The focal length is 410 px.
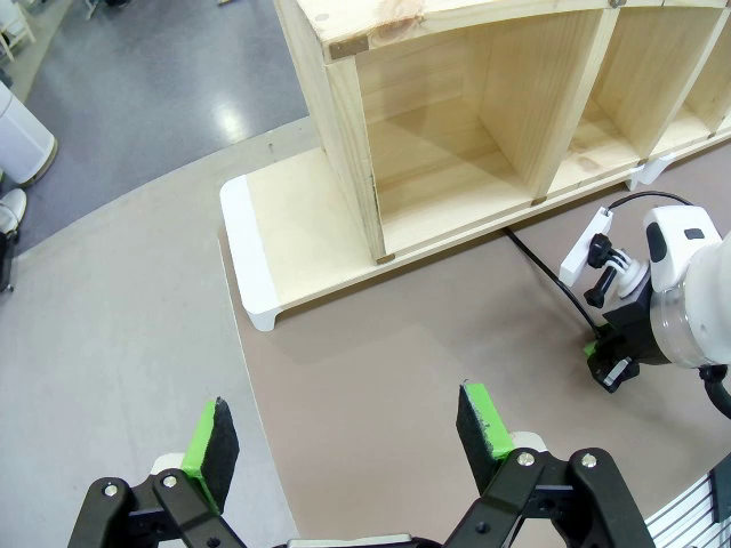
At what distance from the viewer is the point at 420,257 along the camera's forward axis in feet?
1.50

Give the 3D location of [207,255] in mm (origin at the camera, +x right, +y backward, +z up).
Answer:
(-604, -1508, 96)

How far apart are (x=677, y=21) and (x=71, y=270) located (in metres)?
2.12

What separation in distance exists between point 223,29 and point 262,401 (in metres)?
2.42

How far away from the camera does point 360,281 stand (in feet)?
1.48

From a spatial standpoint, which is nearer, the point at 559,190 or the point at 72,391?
the point at 559,190

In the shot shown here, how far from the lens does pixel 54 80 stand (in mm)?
2240

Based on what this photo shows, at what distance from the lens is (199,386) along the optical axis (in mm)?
1325

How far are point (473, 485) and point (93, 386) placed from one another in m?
1.55

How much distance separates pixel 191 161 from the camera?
1687mm

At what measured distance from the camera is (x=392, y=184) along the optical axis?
462 millimetres

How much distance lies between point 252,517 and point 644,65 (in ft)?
4.63

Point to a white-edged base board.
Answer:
[246, 240]

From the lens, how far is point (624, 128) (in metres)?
0.45

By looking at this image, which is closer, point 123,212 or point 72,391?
point 72,391

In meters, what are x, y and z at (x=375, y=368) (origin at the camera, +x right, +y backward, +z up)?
(0.011, -0.456, -0.098)

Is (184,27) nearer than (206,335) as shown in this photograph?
No

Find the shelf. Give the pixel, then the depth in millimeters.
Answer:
[344, 127], 253 millimeters

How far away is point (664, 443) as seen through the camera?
1.235 ft

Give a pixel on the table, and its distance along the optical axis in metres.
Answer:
(377, 355), 0.461 metres
